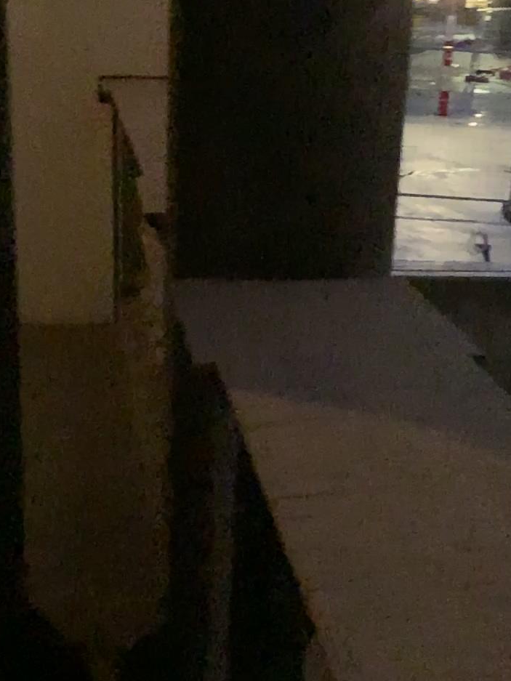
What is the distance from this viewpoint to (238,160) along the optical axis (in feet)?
6.20

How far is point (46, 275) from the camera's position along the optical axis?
4.68 m

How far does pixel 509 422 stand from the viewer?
131 cm

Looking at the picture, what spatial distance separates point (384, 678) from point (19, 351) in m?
3.71

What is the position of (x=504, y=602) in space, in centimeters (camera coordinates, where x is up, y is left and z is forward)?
(-21, -20, 91)

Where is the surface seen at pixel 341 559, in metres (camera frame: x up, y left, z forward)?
(-0.19, -0.07, 0.99)

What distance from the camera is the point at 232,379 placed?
4.56ft

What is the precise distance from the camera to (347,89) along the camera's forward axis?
1.87 meters

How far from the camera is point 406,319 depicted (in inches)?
66.2

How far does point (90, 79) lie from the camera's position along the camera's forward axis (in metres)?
4.49

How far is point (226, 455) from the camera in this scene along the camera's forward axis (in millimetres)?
1915

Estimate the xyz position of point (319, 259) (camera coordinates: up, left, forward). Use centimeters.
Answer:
(14, -11, 194)

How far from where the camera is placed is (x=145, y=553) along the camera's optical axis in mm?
2995
